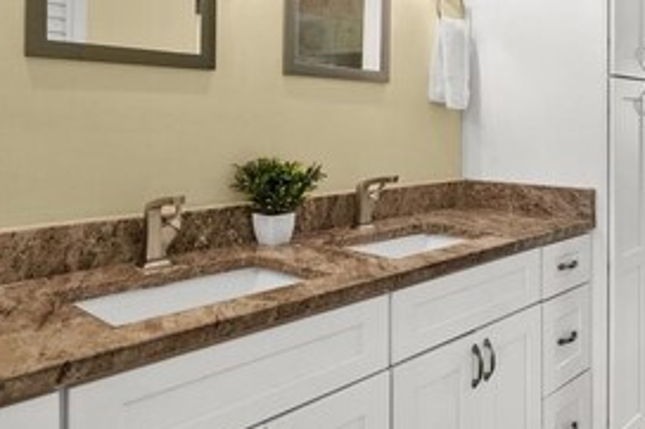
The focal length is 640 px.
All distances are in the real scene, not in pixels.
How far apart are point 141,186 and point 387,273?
70 cm

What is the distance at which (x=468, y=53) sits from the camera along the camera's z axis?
2.37 meters

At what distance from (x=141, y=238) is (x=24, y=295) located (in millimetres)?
317

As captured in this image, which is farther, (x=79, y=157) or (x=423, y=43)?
(x=423, y=43)

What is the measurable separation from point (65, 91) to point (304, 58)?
68 cm

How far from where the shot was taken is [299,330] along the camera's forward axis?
1.33m

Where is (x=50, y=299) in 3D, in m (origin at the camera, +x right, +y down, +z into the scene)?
(-0.50, 0.15, 1.44)

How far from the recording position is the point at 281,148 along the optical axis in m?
2.01

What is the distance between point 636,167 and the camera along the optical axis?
215cm

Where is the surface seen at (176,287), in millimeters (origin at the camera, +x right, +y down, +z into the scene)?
(-319, 159, 1663)

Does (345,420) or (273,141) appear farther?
(273,141)

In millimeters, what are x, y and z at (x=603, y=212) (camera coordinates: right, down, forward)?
(963, -4, 2064)

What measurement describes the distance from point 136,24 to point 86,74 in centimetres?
17

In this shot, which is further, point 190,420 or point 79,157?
point 79,157

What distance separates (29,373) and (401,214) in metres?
1.50

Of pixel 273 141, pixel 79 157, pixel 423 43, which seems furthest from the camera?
pixel 423 43

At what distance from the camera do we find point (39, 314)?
4.39ft

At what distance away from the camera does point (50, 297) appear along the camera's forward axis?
1451 mm

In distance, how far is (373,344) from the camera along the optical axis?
4.80 ft

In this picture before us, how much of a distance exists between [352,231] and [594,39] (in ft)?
3.42

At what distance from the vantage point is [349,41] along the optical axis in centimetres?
212

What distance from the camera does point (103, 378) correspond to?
111 cm

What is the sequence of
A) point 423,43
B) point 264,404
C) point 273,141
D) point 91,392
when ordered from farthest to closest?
point 423,43, point 273,141, point 264,404, point 91,392
